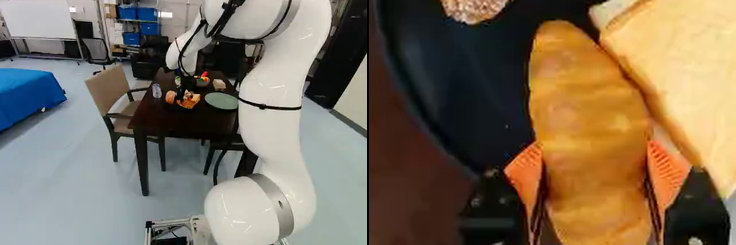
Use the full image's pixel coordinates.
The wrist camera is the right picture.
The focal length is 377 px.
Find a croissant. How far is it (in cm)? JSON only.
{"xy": [591, 114], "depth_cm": 16.8}
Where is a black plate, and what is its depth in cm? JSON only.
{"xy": [415, 41], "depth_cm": 19.9}
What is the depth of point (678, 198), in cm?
13.7
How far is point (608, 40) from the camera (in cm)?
19.3
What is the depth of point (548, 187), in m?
0.168
